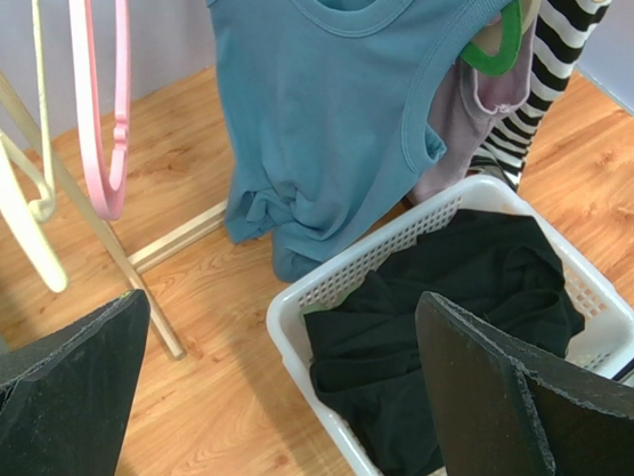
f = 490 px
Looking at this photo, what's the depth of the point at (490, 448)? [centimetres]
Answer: The camera is 9.7cm from the point at (490, 448).
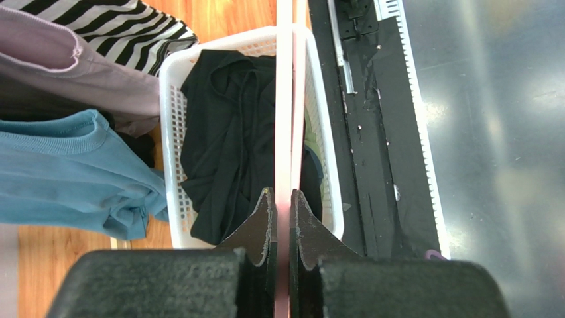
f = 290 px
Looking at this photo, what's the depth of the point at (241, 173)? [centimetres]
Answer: The camera is 38.5cm from the point at (241, 173).
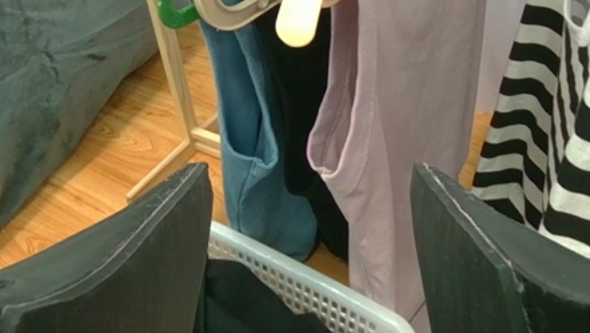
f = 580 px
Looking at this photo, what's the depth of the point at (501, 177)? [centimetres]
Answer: The camera is 63.7cm from the point at (501, 177).
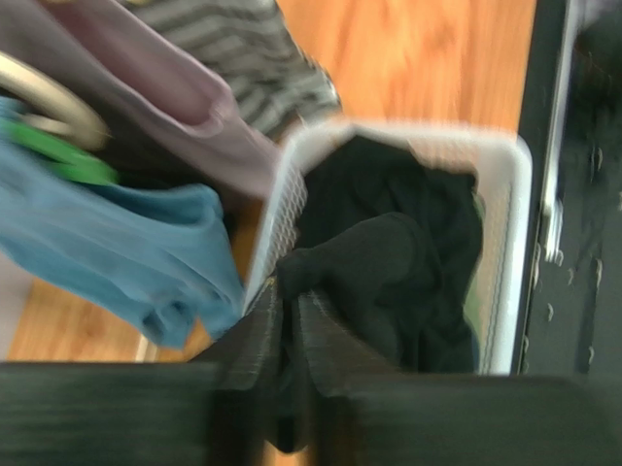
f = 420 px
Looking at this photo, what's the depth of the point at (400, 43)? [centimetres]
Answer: The camera is 61.3cm from the point at (400, 43).
